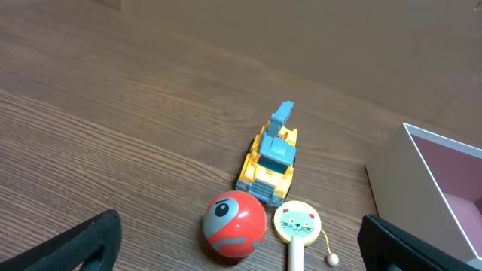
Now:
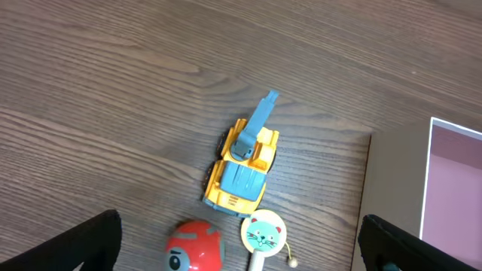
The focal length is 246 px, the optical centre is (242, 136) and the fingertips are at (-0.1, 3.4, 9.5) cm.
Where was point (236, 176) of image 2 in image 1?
[273, 143]
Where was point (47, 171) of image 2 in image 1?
[87, 157]
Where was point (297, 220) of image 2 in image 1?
[325, 223]
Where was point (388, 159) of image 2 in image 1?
[386, 169]
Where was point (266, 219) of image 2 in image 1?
[297, 208]
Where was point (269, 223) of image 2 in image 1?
[302, 212]
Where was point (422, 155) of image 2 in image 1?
[414, 155]
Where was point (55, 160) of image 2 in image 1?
[96, 150]
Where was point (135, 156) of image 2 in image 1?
[170, 156]
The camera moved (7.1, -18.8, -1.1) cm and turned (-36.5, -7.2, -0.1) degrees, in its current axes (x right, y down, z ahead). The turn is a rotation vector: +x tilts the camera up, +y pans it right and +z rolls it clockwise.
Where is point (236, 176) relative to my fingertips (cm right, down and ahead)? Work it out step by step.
Match in image 1: (273, 143)
Lens distortion: small
With the camera's turn undone = (273, 143) rotated by (36.5, 7.2, 0.1) degrees = (317, -38)
Parallax in y = -38 - 176 = -214 px
Pixels from centre = -38 - 136 = -174 px
Depth = (focal length × move down - pixels from centre × move ahead) / parallax = (246 × (-18.8) - (-174) × (-1.1)) / (-214) = (-4624.8 - 191.4) / (-214) = -4816.2 / (-214) = 22.5 cm
Right of the camera = (x - centre x) × depth / focal length = (236 - 242) × 22.5 / 246 = -0.5 cm
Down from the camera = (y - centre y) × depth / focal length = (176 - 136) × 22.5 / 246 = 3.7 cm
From the fingertips = (right, down, depth) - fingertips = (-0.5, 3.7, 22.5) - (-0.1, 3.4, 9.5) = (-0.4, 0.3, 13.0) cm
Is that point where the fingertips would close? no
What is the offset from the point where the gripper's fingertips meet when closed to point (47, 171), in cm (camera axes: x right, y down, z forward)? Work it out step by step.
Match in image 1: (87, 157)
Lens distortion: small
With the camera's turn undone = (87, 157) rotated by (36.5, 7.2, 0.1) degrees = (107, -11)
Parallax in y = -11 - 171 = -182 px
Pixels from centre = -11 - 136 = -147 px
Depth = (focal length × move down - pixels from centre × move ahead) / parallax = (246 × (-18.8) - (-147) × (-1.1)) / (-182) = (-4624.8 - 161.7) / (-182) = -4786.5 / (-182) = 26.3 cm
Right of the camera ≈ -21.2 cm
Down from the camera ≈ 3.8 cm
From the fingertips = (right, down, depth) - fingertips = (-21.2, 3.8, 26.3) - (-0.1, 3.4, 9.5) = (-21.1, 0.4, 16.8) cm
Is that point where the fingertips would close? no
